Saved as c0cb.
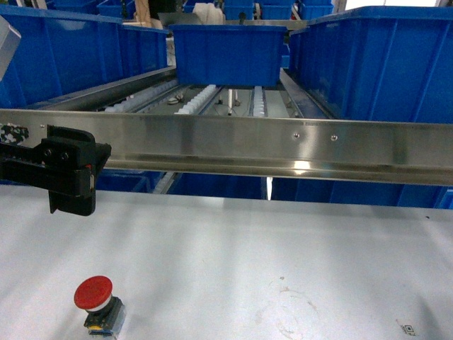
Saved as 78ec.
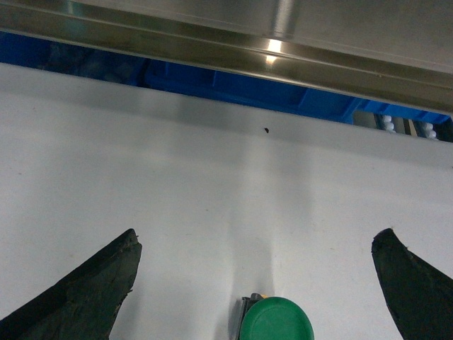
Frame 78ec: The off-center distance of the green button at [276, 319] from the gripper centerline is 13 millimetres to the right.
